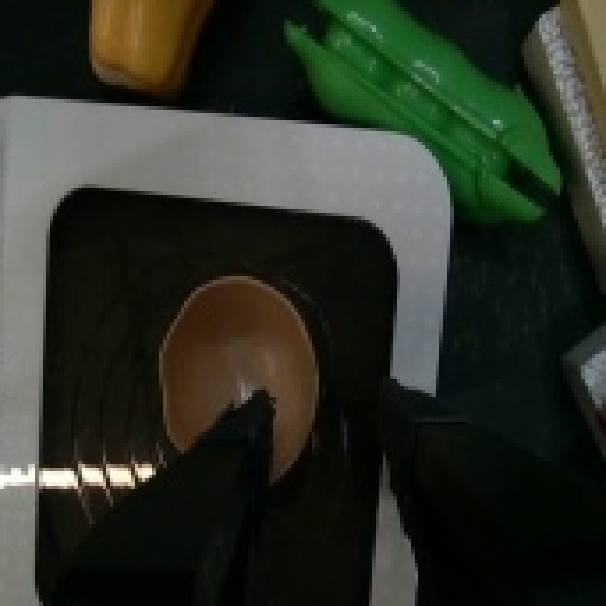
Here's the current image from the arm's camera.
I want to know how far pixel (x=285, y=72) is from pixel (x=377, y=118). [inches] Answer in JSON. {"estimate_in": 1.7}
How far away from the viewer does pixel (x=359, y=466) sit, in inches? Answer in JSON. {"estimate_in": 6.9}
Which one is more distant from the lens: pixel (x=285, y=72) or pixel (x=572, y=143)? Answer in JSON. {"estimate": "pixel (x=285, y=72)"}
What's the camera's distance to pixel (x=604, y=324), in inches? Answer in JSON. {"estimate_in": 7.5}
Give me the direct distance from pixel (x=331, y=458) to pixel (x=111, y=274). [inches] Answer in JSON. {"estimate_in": 3.4}
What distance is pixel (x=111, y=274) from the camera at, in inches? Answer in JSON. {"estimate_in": 7.4}
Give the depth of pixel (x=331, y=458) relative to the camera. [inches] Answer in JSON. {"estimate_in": 6.9}
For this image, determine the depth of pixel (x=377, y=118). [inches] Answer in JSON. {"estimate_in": 7.1}
